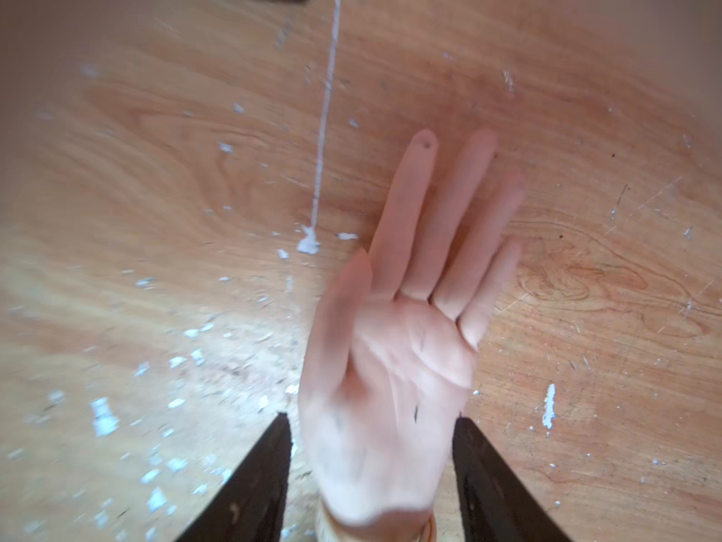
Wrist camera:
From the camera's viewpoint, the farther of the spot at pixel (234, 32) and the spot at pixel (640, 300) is the spot at pixel (640, 300).
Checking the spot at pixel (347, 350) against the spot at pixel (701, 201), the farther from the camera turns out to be the spot at pixel (701, 201).
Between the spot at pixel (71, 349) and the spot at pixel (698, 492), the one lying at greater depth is the spot at pixel (698, 492).
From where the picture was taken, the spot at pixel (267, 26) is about 143mm away.
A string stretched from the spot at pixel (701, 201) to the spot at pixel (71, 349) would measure 360mm.
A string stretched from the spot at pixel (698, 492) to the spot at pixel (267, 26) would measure 386mm.
